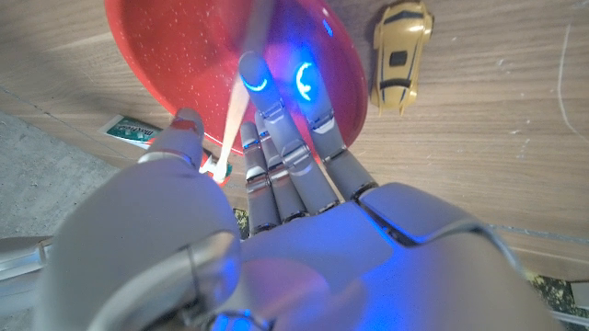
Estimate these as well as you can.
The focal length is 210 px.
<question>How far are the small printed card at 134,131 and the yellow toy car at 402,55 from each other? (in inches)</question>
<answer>15.0</answer>
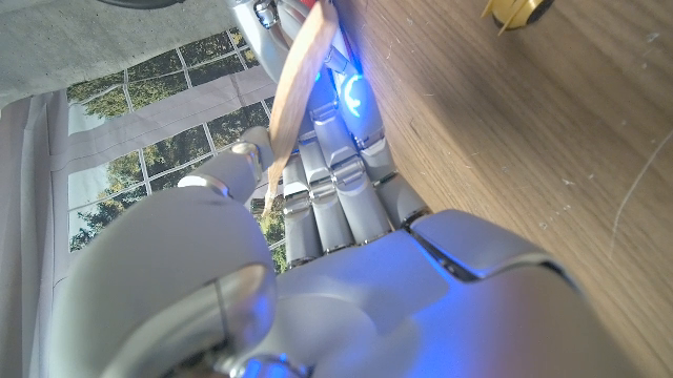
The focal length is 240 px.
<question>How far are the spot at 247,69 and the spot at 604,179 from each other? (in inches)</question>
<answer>36.9</answer>
